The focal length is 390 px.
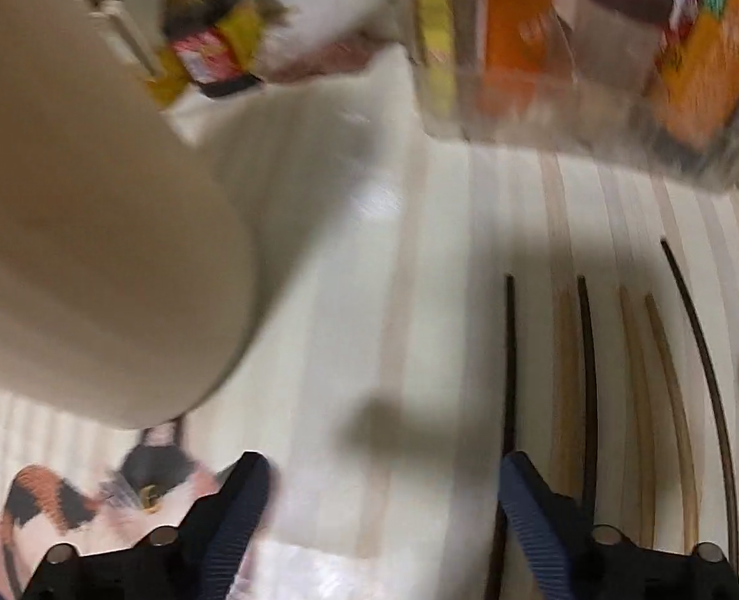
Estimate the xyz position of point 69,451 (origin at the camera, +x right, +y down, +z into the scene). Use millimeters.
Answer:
(-204, 93, 190)

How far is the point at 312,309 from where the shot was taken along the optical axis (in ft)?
0.659

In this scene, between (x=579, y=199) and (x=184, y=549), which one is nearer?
(x=184, y=549)

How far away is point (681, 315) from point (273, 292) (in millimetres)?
229

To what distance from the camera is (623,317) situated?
17.3 centimetres

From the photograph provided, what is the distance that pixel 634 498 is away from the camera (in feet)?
0.442

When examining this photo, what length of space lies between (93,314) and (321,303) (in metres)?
0.115

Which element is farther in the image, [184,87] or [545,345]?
[184,87]

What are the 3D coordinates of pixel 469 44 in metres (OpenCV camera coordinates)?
(0.053, -0.145, 0.179)

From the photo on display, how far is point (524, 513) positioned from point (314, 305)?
14.7 centimetres

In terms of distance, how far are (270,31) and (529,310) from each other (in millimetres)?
306

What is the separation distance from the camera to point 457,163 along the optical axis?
22.8 cm

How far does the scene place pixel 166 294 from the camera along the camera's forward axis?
0.138 meters

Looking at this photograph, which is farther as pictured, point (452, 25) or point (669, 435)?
point (452, 25)

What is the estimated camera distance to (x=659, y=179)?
0.671 feet

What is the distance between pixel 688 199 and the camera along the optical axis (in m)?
0.195

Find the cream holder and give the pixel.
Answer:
(49, 224)

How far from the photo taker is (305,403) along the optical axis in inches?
7.13
